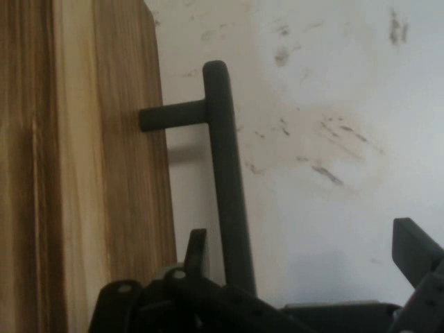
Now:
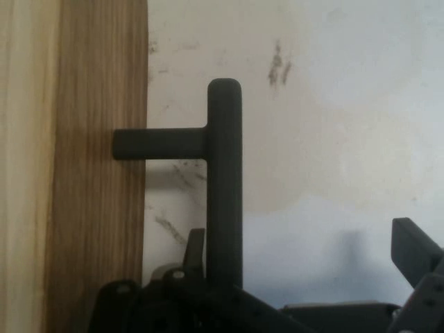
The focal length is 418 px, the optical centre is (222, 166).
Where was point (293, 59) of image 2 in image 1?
[410, 20]
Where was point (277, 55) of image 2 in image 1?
[394, 19]
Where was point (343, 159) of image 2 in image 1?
out of view
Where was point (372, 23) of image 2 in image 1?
out of view
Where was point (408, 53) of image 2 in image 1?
out of view
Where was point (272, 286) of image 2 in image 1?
[426, 210]
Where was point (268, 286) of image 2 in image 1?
[422, 210]
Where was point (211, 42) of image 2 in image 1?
[336, 18]
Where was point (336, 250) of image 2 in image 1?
out of view
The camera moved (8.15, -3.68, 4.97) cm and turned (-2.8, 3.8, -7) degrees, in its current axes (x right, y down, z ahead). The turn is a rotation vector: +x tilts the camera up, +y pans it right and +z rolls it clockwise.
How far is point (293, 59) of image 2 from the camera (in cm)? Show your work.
In image 1: (410, 20)
Lens distortion: small
Without the rotation = (410, 20) rotated by (2.8, -3.8, 7) degrees = (398, 24)
Parallax in x = 398 − 293 = 105 px
Pixels from centre = 398 − 222 = 176 px
Depth = (focal length × move right − pixels from centre × move ahead) / parallax = (418 × 8.15 − 176 × 4.97) / 105 = (3406.7 − 874.72) / 105 = 2531.98 / 105 = 24.1 cm
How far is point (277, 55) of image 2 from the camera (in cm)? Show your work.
In image 1: (394, 19)
Lens distortion: small
Without the rotation = (394, 19) rotated by (2.8, -3.8, 7) degrees = (383, 20)
Parallax in x = 383 − 277 = 106 px
Pixels from centre = 383 − 222 = 161 px
Depth = (focal length × move right − pixels from centre × move ahead) / parallax = (418 × 8.15 − 161 × 4.97) / 106 = (3406.7 − 800.17) / 106 = 2606.53 / 106 = 24.6 cm
